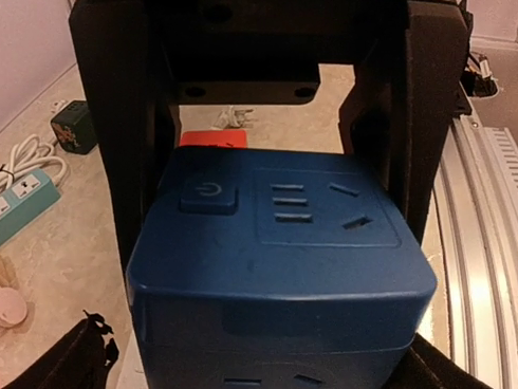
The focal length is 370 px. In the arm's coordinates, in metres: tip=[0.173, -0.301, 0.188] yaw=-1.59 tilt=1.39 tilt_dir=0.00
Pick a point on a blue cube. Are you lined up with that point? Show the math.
Blue cube: pixel (281, 281)
Spot straight below the gripper: (237, 337)
Offset right in the picture ≈ 0.014 m
Offset up in the picture ≈ -0.010 m, after correcting for the viewing angle (in raw pixels, the point is above the landing spot)
Picture right, in the arm's axes = (cos(yaw), sin(yaw)) = (cos(-1.59), sin(-1.59)) = (-0.019, -1.000)
Picture up, in the arm's axes = (-sin(yaw), cos(yaw)) = (1.000, -0.019)
Move = offset right × picture right + offset up × picture up = 0.014 × (-0.019, -1.000) + (-0.010) × (1.000, -0.019) = (-0.010, -0.014) m
New position = tip + move = (0.173, -0.301) + (-0.010, -0.014) = (0.163, -0.315) m
Distance to move = √((-0.010)² + (-0.014)²) = 0.017 m
Lined up (within 0.02 m)? 0.017 < 0.02, so yes
